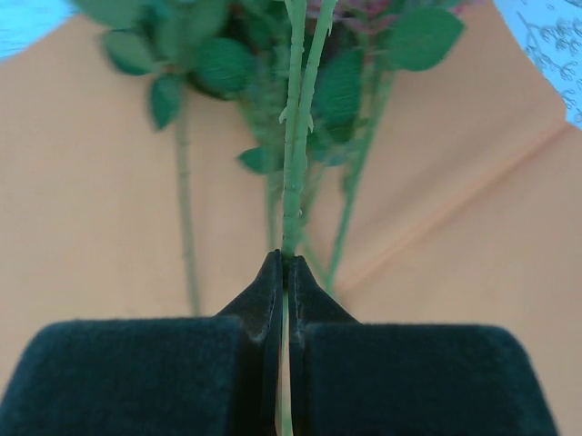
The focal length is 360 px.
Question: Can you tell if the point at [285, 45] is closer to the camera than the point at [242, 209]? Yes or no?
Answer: Yes.

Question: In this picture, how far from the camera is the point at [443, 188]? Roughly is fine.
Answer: Approx. 29 centimetres.

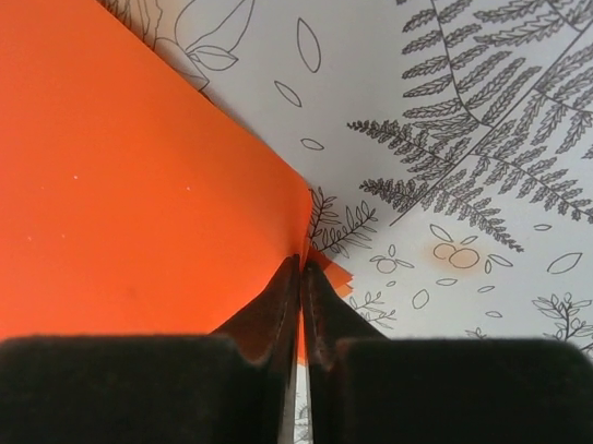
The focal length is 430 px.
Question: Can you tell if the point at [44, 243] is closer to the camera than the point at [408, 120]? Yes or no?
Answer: No.

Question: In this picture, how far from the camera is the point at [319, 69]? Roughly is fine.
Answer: Approx. 10 centimetres.

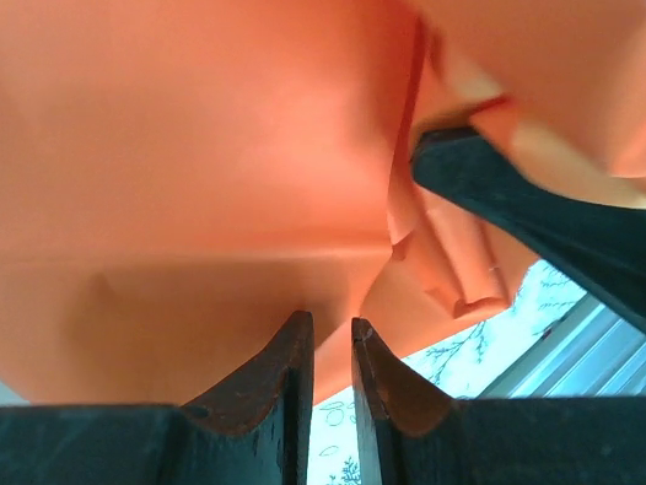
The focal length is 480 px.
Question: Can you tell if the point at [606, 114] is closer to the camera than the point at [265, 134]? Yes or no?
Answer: Yes.

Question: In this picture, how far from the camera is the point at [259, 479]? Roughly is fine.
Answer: Approx. 5 centimetres.

